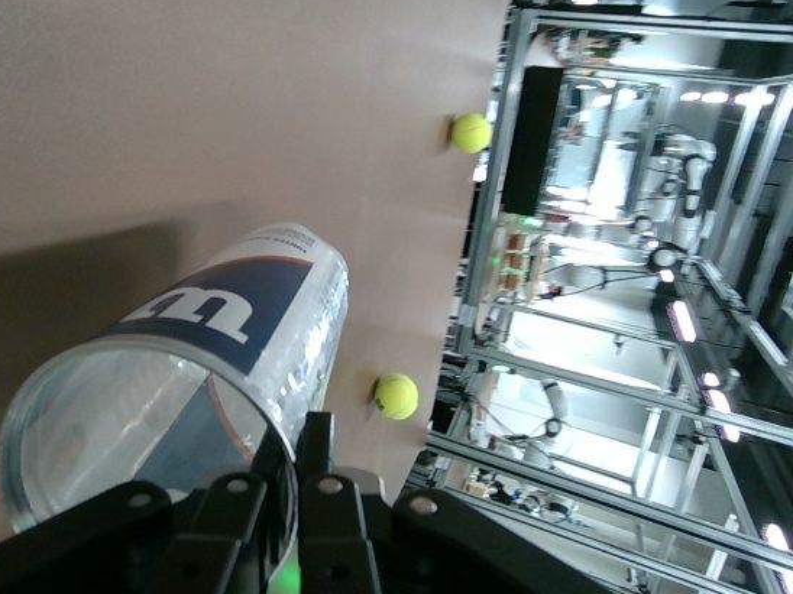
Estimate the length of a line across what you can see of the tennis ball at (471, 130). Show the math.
Physical span: about 6.6 cm
Endpoints: (471, 113), (471, 152)
Span in pixels = 152 - 113 = 39 px
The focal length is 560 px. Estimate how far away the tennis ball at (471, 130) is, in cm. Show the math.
Distance from the camera = focal length * physical span / span in pixels = 560 * 6.6 / 39 = 94.8 cm
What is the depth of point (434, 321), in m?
1.226
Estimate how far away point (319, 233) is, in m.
0.513
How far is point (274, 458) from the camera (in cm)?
13.7
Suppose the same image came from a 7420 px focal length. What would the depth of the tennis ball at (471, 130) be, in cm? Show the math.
Distance from the camera = focal length * physical span / span in pixels = 7420 * 6.6 / 39 = 1255.7 cm
